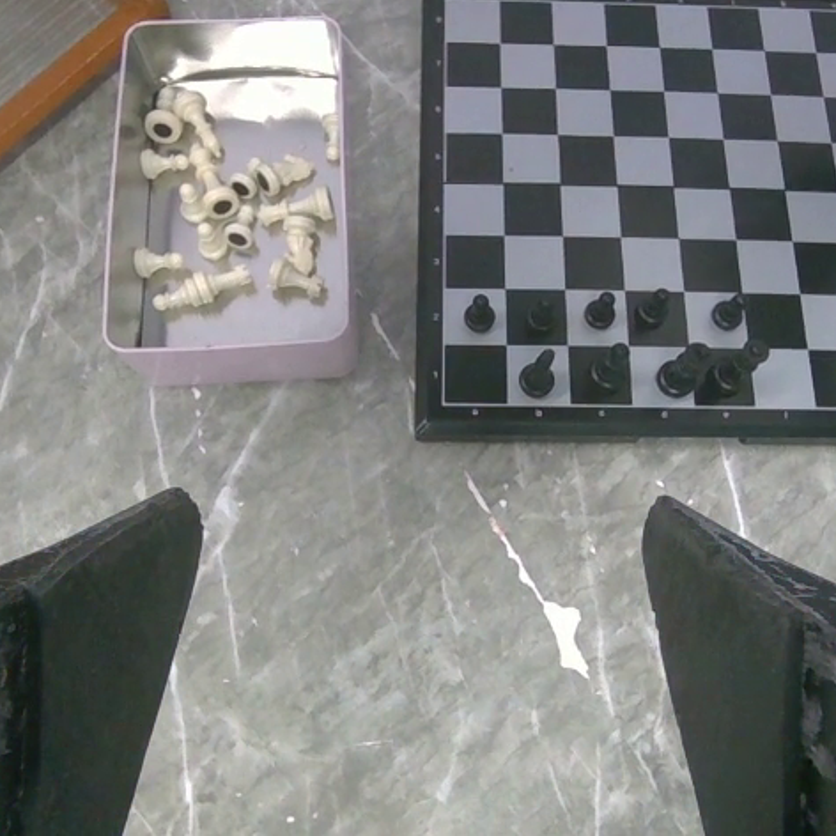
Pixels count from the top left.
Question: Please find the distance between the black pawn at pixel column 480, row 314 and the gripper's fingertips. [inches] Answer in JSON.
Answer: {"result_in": 9.8}

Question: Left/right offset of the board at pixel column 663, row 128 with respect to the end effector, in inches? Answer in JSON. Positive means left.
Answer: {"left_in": -4.9}

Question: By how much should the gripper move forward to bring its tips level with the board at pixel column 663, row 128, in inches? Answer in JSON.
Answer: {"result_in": 12.7}

